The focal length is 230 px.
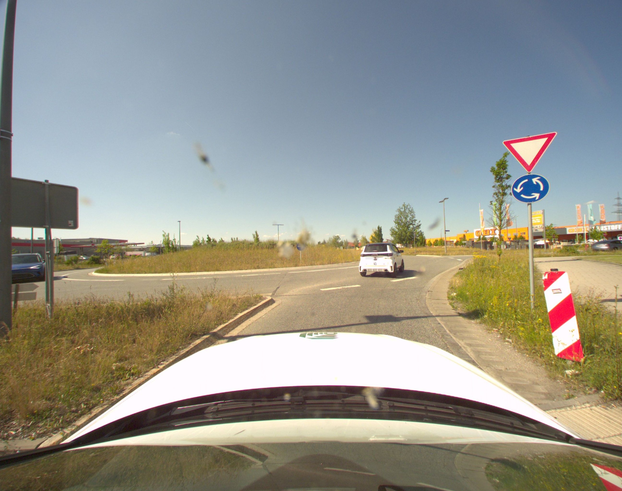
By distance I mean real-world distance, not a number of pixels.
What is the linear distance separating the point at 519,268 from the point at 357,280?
567 centimetres

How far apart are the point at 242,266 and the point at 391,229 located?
45634 millimetres

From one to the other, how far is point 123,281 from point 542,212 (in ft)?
189

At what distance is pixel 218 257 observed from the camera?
17.7m

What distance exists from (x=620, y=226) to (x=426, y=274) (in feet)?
393

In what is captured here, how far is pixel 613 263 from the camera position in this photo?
36.1 ft

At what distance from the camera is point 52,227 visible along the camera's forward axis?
463 centimetres

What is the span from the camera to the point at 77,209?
16.3 ft

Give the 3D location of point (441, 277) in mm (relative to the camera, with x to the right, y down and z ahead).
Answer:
(5103, 1325, 9432)

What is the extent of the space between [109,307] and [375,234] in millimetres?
67352

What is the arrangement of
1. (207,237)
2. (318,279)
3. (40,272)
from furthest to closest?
(207,237) > (40,272) > (318,279)

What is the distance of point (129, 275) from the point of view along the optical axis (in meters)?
13.7

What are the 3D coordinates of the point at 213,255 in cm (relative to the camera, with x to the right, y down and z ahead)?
(-783, 84, 1783)

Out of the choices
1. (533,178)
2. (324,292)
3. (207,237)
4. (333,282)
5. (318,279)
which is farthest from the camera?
(207,237)

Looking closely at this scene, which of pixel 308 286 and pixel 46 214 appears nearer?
pixel 46 214

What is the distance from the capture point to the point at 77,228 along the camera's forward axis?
16.4ft

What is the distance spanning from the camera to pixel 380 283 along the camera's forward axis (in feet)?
27.0

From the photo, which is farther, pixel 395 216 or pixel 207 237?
pixel 207 237

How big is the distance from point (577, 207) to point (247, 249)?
70.3 m

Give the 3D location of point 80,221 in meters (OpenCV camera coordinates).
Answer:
(-5.08, -0.49, 5.04)

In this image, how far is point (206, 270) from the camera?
537 inches

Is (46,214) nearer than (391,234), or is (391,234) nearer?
(46,214)

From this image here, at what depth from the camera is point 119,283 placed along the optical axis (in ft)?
35.5
